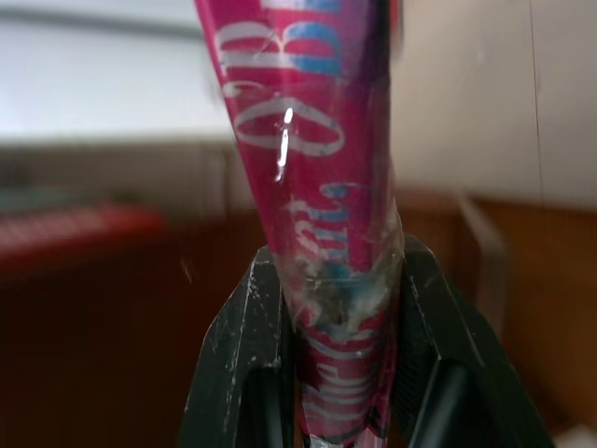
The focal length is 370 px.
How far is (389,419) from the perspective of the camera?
7.6 centimetres

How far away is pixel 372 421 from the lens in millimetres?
74

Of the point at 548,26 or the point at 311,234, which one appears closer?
the point at 311,234

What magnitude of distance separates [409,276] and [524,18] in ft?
1.024

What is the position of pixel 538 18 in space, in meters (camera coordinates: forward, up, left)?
(0.273, 0.154, -0.177)

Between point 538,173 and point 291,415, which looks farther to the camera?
point 538,173

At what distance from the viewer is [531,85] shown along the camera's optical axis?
28.2cm

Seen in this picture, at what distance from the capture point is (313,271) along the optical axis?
5.7cm

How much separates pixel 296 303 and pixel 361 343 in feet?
0.042

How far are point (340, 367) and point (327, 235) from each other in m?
0.024

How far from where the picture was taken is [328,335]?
0.200 feet

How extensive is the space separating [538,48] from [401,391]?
30.9 cm

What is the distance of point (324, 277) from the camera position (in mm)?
57

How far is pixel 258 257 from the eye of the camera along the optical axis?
0.240ft

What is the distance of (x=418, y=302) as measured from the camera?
0.207 feet

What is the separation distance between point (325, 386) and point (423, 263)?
29 millimetres

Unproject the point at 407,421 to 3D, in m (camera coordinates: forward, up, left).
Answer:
(0.065, -0.035, -0.019)

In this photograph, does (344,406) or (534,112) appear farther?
(534,112)

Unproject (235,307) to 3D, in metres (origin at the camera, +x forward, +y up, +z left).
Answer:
(0.064, -0.014, 0.011)

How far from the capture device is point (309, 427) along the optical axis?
2.90 inches
